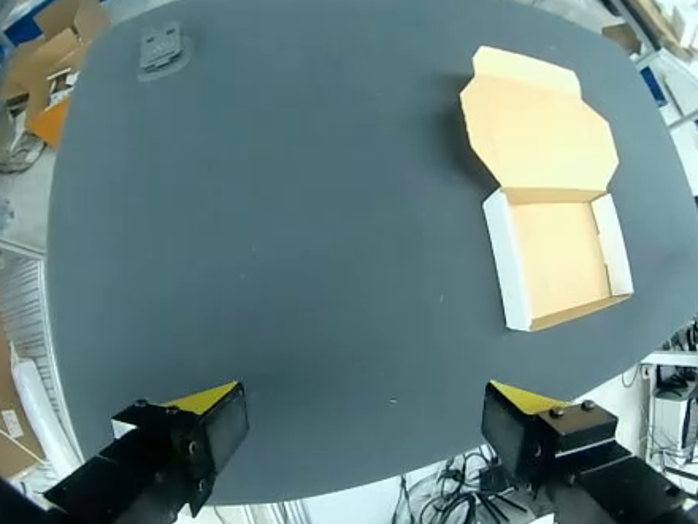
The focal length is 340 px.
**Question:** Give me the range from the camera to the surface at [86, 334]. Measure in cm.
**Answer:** 27.7 cm

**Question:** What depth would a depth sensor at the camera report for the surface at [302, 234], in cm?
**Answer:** 32.5 cm

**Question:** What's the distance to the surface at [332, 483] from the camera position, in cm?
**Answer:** 28.4 cm

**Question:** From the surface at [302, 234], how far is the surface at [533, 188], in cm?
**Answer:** 25.8 cm

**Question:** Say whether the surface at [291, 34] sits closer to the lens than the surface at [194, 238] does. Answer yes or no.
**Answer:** No

